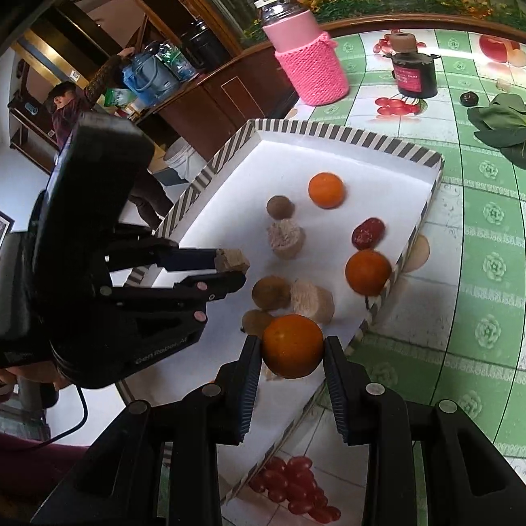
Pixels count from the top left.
[request] If a card slides sideways across the lens and the red date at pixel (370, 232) is still visible after the brown fruit at pixel (271, 293) is hidden, which side did the card come from, left or right?
(A) left
(B) right
[reply] A
[request] Would sliding the red date rightward in the image start closing the horizontal gap to the brown fruit at pixel (271, 293)?
(A) yes
(B) no
[reply] B
[request] Say someone nudges the tray at pixel (390, 176) straight toward the middle of the picture. Would it slide left or right?
(A) right
(B) left
[reply] B
[request] If this scene were split into depth-ordered layers for compositing, would the layer for the red date sit above the layer for the orange fruit at pixel (293, 340)?
(A) no
(B) yes
[reply] A
[request] Which side edge of the image, right or left, would the tray at pixel (390, 176) reach first if pushed sideways along the shortest route out?
(A) left
(B) right
[reply] B
